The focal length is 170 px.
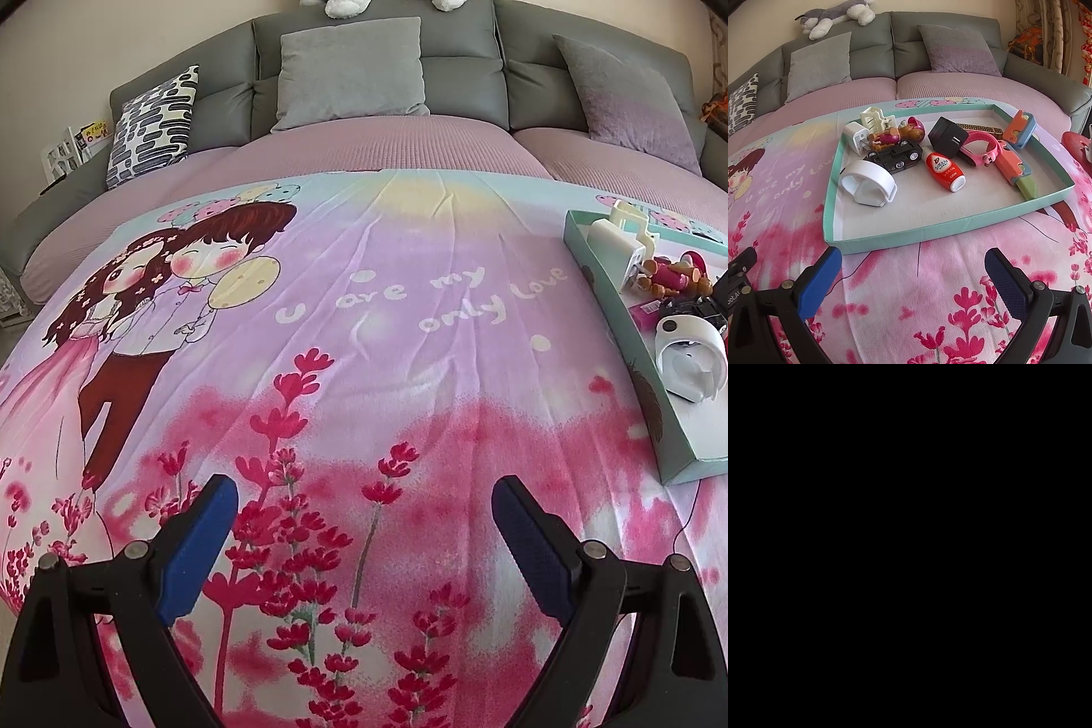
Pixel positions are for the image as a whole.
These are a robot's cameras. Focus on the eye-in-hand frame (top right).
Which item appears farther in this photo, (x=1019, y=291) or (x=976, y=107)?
(x=976, y=107)

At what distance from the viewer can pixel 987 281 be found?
0.119 metres

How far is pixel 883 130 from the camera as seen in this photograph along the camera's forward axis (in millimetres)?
255

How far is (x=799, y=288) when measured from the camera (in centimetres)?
5.8

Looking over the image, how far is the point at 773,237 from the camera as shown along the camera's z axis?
16.3 centimetres

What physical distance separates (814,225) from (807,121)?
1.288 feet

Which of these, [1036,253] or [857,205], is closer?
[1036,253]

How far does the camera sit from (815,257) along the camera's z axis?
0.474 feet

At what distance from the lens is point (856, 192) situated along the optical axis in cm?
19.3

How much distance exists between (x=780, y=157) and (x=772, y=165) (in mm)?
25

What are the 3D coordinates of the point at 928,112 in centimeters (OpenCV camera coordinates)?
(3.4, -13.0, 30.4)

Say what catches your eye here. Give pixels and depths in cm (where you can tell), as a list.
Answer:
- white band (868, 184)
- red bottle (944, 170): 18.9 cm
- shallow teal tray (937, 230): 13.9 cm
- toy car (896, 158): 20.5 cm

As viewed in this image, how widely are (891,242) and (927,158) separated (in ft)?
0.368

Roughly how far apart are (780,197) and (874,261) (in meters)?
0.194

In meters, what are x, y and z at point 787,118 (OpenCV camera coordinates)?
(-0.479, -0.263, 0.517)

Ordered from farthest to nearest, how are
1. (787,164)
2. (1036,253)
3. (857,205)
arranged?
1. (787,164)
2. (857,205)
3. (1036,253)

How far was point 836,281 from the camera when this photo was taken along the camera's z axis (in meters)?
0.128

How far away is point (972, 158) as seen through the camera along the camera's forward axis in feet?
0.661
